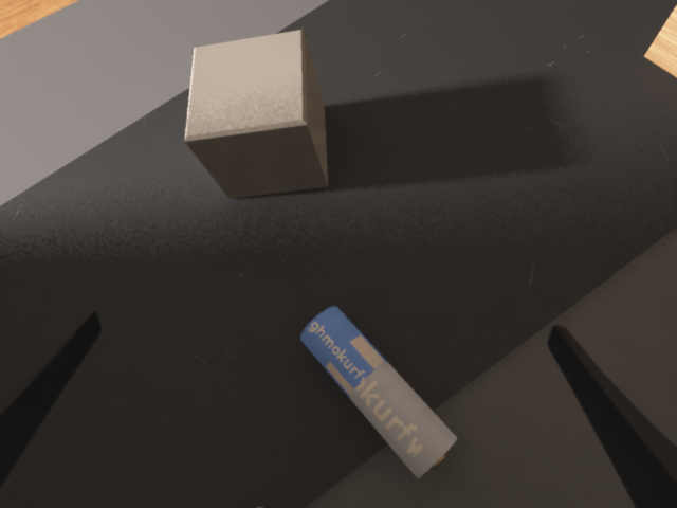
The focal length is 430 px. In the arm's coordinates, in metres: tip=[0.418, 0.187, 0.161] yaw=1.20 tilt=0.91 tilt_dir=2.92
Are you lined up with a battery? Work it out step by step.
Battery: pixel (379, 392)
Where the gripper would land if lowered vertically: (358, 365)
Gap right in the picture: about 0.008 m
Gap up in the picture: about -0.011 m
Picture right, in the arm's axes = (cos(yaw), sin(yaw)) = (cos(1.20), sin(1.20)) = (0.362, 0.932)
Picture up, in the arm's axes = (-sin(yaw), cos(yaw)) = (-0.932, 0.362)
Move = gap right * picture right + gap up * picture up = 0.008 * (0.362, 0.932) + (-0.011) * (-0.932, 0.362) = (0.013, 0.003) m
Goal = tip + move = (0.418, 0.187) + (0.013, 0.003) = (0.431, 0.190) m
Distance to move = sqrt(0.013^2 + 0.003^2) = 0.013 m
Lined up (within 0.02 m)? 0.013 < 0.02, so yes
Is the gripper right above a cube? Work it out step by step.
Cube: pixel (258, 115)
Where the gripper would land if lowered vertically: (358, 365)
Gap right in the picture: about -0.039 m
Gap up in the picture: about 0.097 m
Picture right, in the arm's axes = (cos(yaw), sin(yaw)) = (cos(1.20), sin(1.20)) = (0.362, 0.932)
Picture up, in the arm's axes = (-sin(yaw), cos(yaw)) = (-0.932, 0.362)
Move = gap right * picture right + gap up * picture up = -0.039 * (0.362, 0.932) + 0.097 * (-0.932, 0.362) = (-0.105, -0.001) m
Goal = tip + move = (0.418, 0.187) + (-0.105, -0.001) = (0.313, 0.186) m
Distance to move = sqrt((-0.105)^2 + (-0.001)^2) = 0.105 m
Lined up (within 0.02 m)? 0.105 >= 0.02, so no
